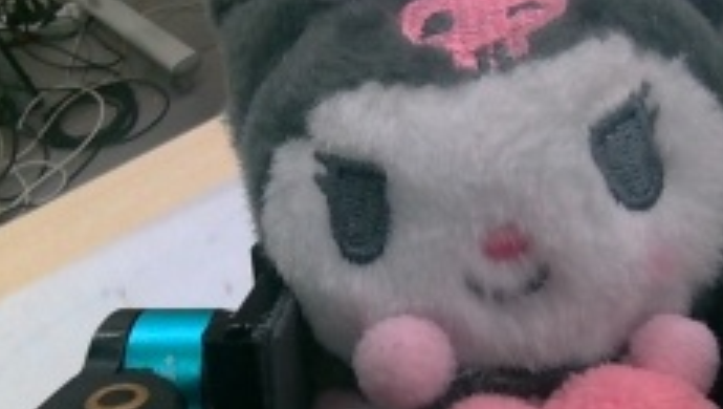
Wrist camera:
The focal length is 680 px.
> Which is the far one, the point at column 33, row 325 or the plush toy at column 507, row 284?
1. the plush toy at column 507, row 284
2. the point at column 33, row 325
2.
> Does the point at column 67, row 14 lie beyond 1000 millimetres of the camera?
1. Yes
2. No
1.
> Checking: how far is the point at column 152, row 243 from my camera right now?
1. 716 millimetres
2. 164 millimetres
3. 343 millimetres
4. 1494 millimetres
3.
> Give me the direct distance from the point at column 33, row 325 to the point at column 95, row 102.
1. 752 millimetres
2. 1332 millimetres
2.
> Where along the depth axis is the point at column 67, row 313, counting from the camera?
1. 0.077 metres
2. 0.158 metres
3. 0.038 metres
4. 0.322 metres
4.
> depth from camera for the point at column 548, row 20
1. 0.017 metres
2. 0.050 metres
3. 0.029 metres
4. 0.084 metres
4.
